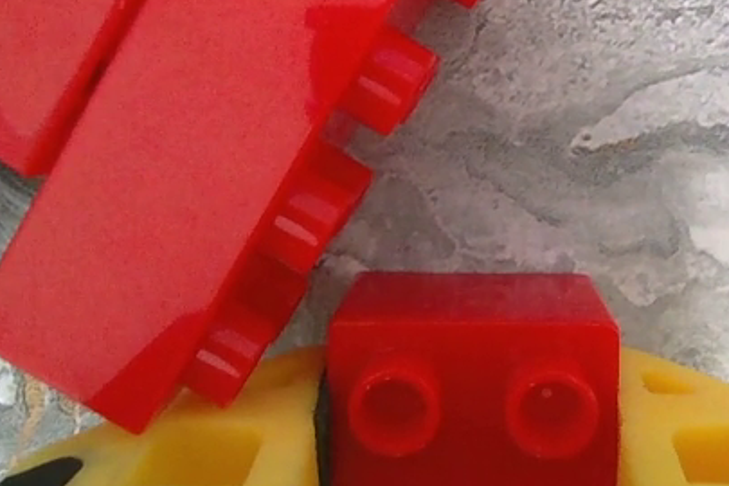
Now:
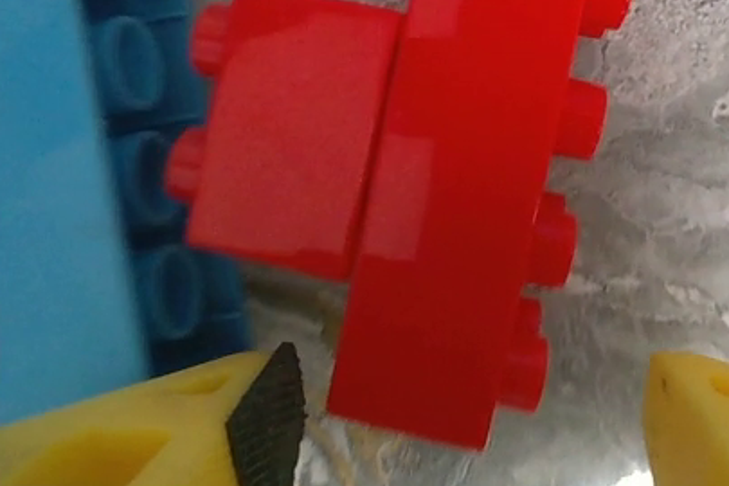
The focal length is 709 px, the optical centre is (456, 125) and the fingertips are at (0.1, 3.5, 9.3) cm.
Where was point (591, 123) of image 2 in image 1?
[404, 88]
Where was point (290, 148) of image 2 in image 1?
out of view
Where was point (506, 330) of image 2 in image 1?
[210, 301]
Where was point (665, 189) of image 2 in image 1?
[491, 206]
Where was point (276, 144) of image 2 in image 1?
out of view
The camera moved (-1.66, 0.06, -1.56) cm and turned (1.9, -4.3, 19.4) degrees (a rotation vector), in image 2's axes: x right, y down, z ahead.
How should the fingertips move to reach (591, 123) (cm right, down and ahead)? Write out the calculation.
In image 1: (404, 88)
Lens distortion: small
Without the rotation = (404, 88) rotated by (-1.9, 4.3, -19.4) degrees = (451, 122)
Parallax in x = 451 - 591 = -140 px
Pixels from centre = 451 - 456 = -5 px
Depth = (focal length × move right - pixels from centre × move ahead) / parallax = (709 × (-1.66) - (-5) × (-1.56)) / (-140) = (-1176.94 - 7.8) / (-140) = -1184.74 / (-140) = 8.5 cm
Right of the camera = (x - centre x) × depth / focal length = (591 - 456) × 8.5 / 709 = 1.6 cm
Down from the camera = (y - centre y) × depth / focal length = (123 - 125) × 8.5 / 709 = 0.0 cm
Offset = (right, down, depth) - fingertips = (1.6, 0.0, 8.5) - (0.1, 3.5, 9.3) = (1.5, -3.5, -0.8) cm
Is that point where the fingertips would close? no
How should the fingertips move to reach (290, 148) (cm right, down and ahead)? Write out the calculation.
In image 1: out of view, so can't triangulate
Depth by eye ≈ 8.0 cm
Right of the camera = (x - centre x) × depth / focal length = (290 - 456) × 8.0 / 709 = -1.9 cm
Down from the camera = (y - centre y) × depth / focal length = (148 - 125) × 8.0 / 709 = 0.3 cm
Offset = (right, down, depth) - fingertips = (-1.9, 0.3, 8.0) - (0.1, 3.5, 9.3) = (-2.0, -3.2, -1.3) cm
Is that point where the fingertips would close? no
